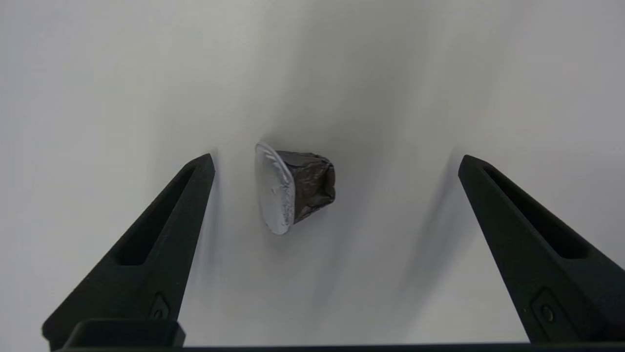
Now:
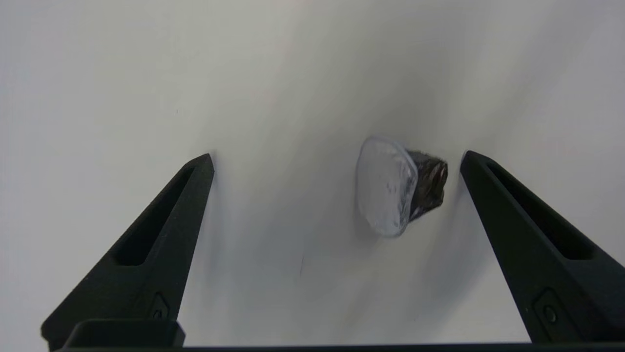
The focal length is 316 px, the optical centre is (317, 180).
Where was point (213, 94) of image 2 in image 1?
[100, 112]
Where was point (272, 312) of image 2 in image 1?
[199, 317]
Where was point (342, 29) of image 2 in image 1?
[215, 43]
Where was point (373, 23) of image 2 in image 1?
[244, 36]
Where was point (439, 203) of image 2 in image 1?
[330, 200]
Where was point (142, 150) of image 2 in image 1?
[37, 171]
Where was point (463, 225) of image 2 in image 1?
[363, 218]
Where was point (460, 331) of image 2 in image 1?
[379, 316]
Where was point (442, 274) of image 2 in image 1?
[352, 265]
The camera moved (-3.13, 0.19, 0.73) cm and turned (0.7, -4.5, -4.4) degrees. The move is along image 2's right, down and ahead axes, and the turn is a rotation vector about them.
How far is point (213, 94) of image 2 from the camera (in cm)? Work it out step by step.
Same point in image 1: (100, 112)
Lens distortion: small
Without the rotation = (100, 112) rotated by (-0.7, 4.5, 4.4) degrees = (141, 104)
Parallax in x = 141 − 213 = -72 px
Pixels from centre = 141 − 317 = -176 px
Depth = (focal length × move right − pixels from centre × move ahead) / parallax = (316 × (-3.13) − (-176) × 0.73) / (-72) = (-989.08 − (-128.48)) / (-72) = -860.6 / (-72) = 12.0 cm
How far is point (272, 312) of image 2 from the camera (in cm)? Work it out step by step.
Same point in image 1: (199, 317)
Lens distortion: small
Without the rotation = (199, 317) rotated by (-0.7, 4.5, 4.4) degrees = (216, 310)
Parallax in x = 216 − 272 = -56 px
Pixels from centre = 216 − 317 = -101 px
Depth = (focal length × move right − pixels from centre × move ahead) / parallax = (316 × (-3.13) − (-101) × 0.73) / (-56) = (-989.08 − (-73.73)) / (-56) = -915.35 / (-56) = 16.3 cm
